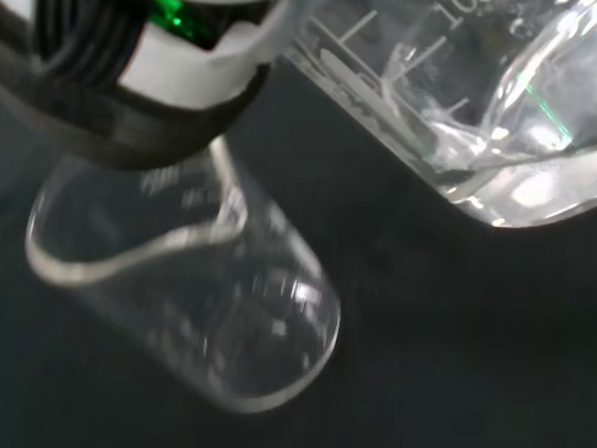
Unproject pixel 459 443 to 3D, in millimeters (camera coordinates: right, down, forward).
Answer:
(52, 71, 242)

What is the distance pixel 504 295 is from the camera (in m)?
0.266

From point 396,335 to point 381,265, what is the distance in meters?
0.033

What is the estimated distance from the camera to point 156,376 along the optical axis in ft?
1.030

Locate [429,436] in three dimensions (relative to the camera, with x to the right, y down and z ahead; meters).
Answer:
(0.043, 0.070, 0.248)

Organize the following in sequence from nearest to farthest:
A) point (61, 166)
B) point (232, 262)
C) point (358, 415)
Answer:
point (358, 415) < point (232, 262) < point (61, 166)

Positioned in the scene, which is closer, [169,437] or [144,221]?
[169,437]

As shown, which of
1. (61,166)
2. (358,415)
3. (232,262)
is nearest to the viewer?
(358,415)

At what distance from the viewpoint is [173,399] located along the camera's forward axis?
0.302 meters

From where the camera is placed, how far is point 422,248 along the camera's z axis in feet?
0.962

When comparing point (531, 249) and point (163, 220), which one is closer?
point (531, 249)

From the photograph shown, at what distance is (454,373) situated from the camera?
0.842 ft

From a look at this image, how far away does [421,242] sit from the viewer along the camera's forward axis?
0.968 ft

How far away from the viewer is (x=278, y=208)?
1.120 ft

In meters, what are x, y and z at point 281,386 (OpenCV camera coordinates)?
(-0.006, 0.061, 0.284)

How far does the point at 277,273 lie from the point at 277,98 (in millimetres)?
112

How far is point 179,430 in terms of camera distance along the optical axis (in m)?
0.293

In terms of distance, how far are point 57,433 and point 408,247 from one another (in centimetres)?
16.3

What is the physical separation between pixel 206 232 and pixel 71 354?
0.079 meters

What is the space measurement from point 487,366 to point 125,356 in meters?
0.156

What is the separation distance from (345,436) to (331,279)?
6.6 cm

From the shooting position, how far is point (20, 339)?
14.34 inches
